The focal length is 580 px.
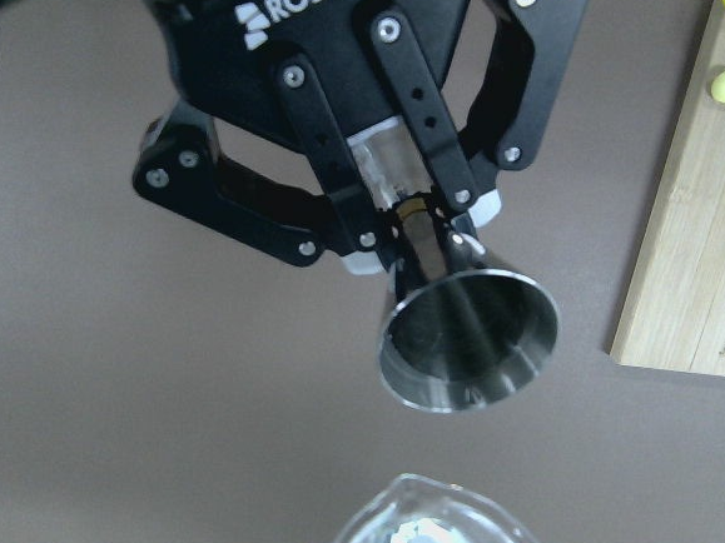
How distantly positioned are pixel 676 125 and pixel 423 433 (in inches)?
12.32

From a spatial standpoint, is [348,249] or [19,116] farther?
[19,116]

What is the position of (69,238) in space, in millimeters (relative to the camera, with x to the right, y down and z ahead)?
(-208, -24, 416)

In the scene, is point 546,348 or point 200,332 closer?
point 546,348

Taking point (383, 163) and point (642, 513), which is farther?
point (642, 513)

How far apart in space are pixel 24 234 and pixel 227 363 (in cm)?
17.1

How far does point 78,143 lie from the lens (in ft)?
1.30

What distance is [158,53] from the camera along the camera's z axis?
384mm

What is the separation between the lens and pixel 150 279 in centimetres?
43.0

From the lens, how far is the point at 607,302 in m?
0.47

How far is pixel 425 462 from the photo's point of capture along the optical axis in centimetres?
50.1

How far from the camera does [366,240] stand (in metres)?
0.18

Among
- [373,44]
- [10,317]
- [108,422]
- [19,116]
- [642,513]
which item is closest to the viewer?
[373,44]

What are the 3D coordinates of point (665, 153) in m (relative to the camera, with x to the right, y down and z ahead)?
(0.230, -0.090, 0.433)

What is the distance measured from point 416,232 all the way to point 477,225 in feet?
0.08

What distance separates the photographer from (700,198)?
0.43 m

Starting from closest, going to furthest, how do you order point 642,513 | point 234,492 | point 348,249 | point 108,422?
point 348,249 < point 108,422 < point 234,492 < point 642,513

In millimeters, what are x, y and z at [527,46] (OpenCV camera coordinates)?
(46, -62, 158)

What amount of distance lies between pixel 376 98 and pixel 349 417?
0.36m

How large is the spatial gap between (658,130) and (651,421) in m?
0.25

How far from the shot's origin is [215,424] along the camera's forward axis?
1.549 feet

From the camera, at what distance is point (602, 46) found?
405mm

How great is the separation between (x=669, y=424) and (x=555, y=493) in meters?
0.12
